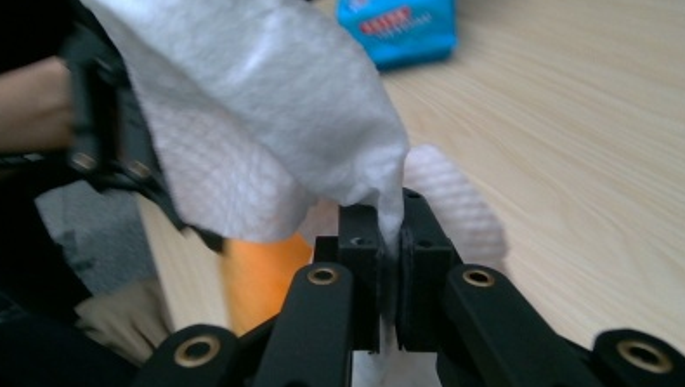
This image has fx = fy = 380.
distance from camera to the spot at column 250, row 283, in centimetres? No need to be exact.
Depth: 13 cm.
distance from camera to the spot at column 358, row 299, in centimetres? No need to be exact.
Depth: 8 cm.
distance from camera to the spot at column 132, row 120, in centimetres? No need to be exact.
Depth: 17 cm.
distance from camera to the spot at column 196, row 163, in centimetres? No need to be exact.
Depth: 10 cm.
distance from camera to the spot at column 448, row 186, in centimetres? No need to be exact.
Depth: 13 cm.
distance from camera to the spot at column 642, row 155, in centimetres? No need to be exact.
Depth: 25 cm.
